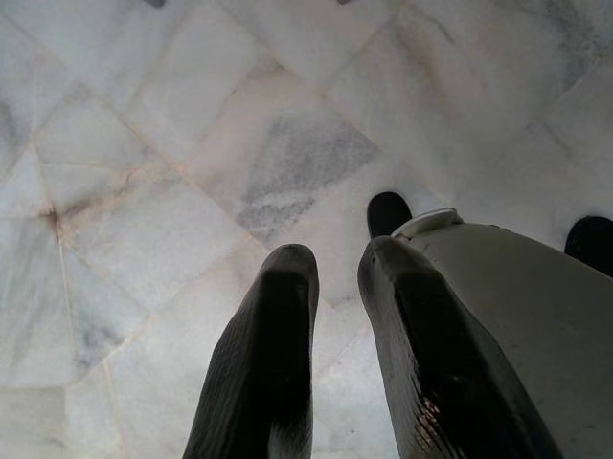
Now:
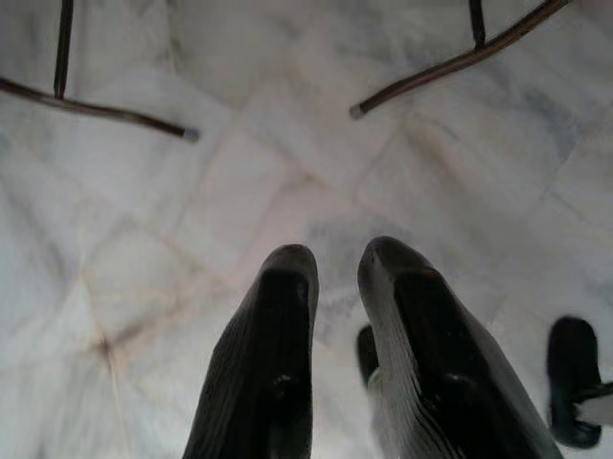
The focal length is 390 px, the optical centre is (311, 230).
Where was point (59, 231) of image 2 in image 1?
[11, 90]
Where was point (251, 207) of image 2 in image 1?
[212, 92]
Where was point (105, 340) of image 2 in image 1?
[54, 210]
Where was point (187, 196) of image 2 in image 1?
[146, 70]
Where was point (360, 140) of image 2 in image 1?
[343, 29]
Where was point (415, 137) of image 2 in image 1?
[405, 34]
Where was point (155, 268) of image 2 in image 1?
[107, 144]
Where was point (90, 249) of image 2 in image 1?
[42, 114]
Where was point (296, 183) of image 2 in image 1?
[264, 70]
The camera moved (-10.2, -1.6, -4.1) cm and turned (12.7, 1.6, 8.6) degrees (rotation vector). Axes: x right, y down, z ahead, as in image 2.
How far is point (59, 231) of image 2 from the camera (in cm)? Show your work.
In image 1: (11, 90)
Lens distortion: small
Corrected for the turn = (11, 90) rotated by (-12.7, -1.6, -8.6) degrees = (-5, 225)
Disparity in x = -5 − 59 = -64 px
Pixels from centre = -5 − 311 = -316 px
Depth = (focal length × move right − pixels from centre × move ahead) ÷ disparity = (390 × (-10.2) − (-316) × (-4.1)) ÷ (-64) = (-3978 − 1295.6) ÷ (-64) = -5273.6 ÷ (-64) = 82.4 cm
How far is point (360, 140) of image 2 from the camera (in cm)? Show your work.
In image 1: (343, 29)
Lens distortion: small
Corrected for the turn = (343, 29) rotated by (-12.7, -1.6, -8.6) degrees = (308, 127)
Disparity in x = 308 − 360 = -52 px
Pixels from centre = 308 − 311 = -3 px
Depth = (focal length × move right − pixels from centre × move ahead) ÷ disparity = (390 × (-10.2) − (-3) × (-4.1)) ÷ (-52) = (-3978 − 12.3) ÷ (-52) = -3990.3 ÷ (-52) = 76.7 cm
